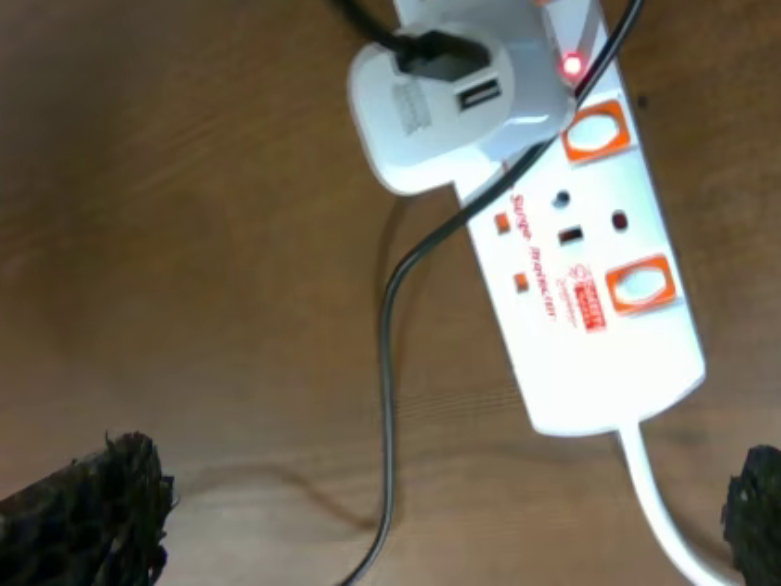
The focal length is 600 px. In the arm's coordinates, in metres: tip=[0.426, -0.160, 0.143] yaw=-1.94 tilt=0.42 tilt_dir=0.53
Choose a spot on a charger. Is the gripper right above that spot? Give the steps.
Charger: at (446, 104)
Spot straight below the gripper: (573, 293)
Offset right in the image ≈ -0.035 m
Offset up in the image ≈ 0.063 m
Image right, in the arm's axes = (cos(yaw), sin(yaw)) = (cos(-1.94), sin(-1.94)) = (-0.361, -0.933)
Image up, in the arm's axes = (-sin(yaw), cos(yaw)) = (0.933, -0.361)
Move = offset right * image right + offset up * image up = -0.035 * (-0.361, -0.933) + 0.063 * (0.933, -0.361) = (0.071, 0.010) m
Goal = tip + move = (0.426, -0.160) + (0.071, 0.010) = (0.497, -0.150) m
Length of the move = sqrt(0.071^2 + 0.010^2) = 0.072 m
Lined up (within 0.02 m)? 0.072 >= 0.02, so no
